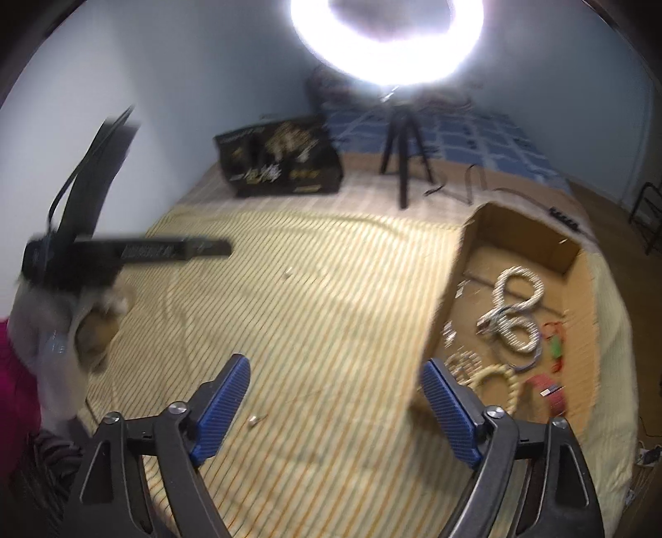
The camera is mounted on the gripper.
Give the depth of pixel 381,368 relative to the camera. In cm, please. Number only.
23.4
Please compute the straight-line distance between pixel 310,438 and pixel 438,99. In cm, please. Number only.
120.1
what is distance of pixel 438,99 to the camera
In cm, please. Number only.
79.4
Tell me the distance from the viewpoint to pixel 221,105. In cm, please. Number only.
57.2
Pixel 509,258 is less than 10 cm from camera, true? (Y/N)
N
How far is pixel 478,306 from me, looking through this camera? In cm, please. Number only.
25.2
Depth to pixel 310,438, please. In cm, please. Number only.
20.2
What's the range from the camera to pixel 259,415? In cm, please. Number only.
22.0
